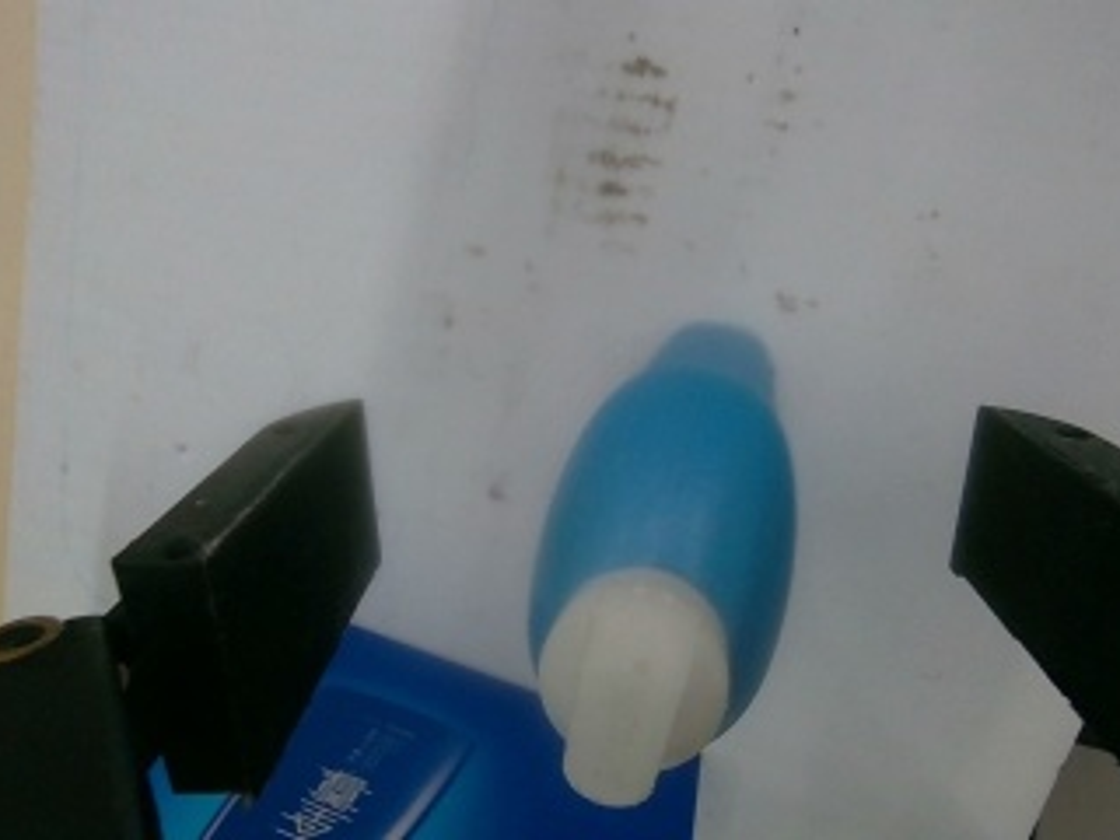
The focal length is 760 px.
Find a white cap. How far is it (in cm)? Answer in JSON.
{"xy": [635, 670], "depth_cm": 12.3}
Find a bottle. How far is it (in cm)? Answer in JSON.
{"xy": [666, 544], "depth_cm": 14.0}
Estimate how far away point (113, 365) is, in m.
0.35
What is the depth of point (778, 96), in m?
0.28
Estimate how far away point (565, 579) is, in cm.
14.4
